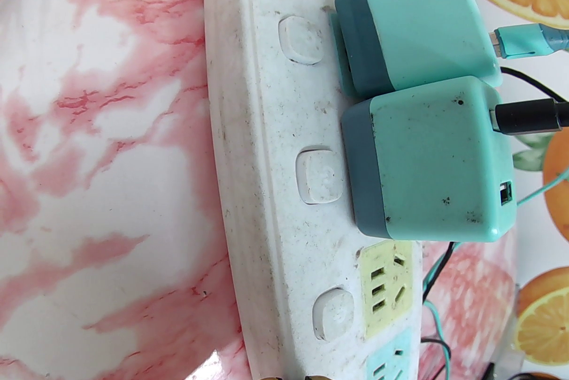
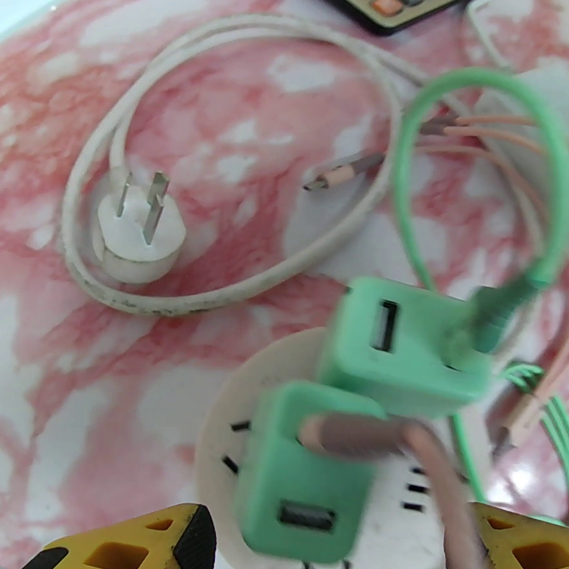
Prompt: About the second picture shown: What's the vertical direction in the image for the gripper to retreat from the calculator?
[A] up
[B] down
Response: [B] down

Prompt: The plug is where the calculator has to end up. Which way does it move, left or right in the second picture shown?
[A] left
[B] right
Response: [A] left

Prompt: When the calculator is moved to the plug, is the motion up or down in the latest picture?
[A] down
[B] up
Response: [A] down

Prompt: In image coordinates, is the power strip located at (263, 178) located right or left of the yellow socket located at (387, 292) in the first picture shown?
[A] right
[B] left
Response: [B] left

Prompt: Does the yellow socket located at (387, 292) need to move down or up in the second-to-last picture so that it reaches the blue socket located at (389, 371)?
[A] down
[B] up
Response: [A] down

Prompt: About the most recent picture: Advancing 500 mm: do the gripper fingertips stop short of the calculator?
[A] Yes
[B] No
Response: [B] No

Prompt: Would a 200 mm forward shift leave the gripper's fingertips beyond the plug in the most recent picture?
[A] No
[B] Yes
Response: [B] Yes

